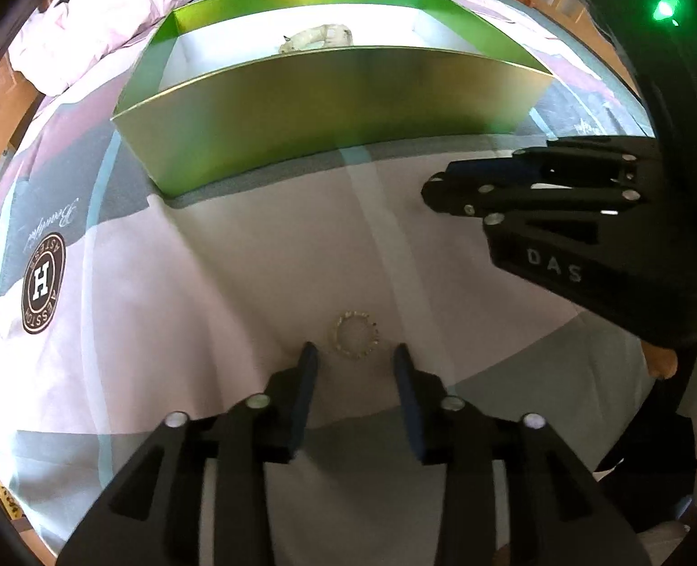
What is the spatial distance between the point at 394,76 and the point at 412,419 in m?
0.153

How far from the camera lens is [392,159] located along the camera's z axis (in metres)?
0.160

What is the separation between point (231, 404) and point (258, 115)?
138mm

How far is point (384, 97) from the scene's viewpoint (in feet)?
0.414

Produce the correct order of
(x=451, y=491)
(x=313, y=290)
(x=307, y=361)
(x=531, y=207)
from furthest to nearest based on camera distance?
(x=313, y=290) → (x=307, y=361) → (x=531, y=207) → (x=451, y=491)

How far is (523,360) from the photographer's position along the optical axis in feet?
0.425

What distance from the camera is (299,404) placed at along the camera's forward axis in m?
0.083

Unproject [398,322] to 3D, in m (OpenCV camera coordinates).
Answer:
(0.024, 0.019, 0.132)

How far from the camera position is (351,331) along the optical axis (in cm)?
12.8

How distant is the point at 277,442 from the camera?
0.065m

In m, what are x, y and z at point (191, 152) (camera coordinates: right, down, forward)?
(-0.082, -0.068, 0.117)

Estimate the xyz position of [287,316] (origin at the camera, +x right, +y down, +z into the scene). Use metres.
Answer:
(-0.029, 0.015, 0.127)

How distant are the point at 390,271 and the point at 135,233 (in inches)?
6.04

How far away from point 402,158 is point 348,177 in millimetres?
39

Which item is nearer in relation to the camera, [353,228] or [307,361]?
[307,361]

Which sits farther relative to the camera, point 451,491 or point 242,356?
point 242,356

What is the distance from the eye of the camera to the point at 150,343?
4.51 inches

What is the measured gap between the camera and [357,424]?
11.5cm

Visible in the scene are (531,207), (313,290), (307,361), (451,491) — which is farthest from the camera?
(313,290)

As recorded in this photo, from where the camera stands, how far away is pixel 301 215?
0.471 feet

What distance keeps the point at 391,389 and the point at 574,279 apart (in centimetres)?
9.1

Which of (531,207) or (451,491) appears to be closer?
(451,491)

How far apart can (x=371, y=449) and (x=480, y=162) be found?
0.157 metres
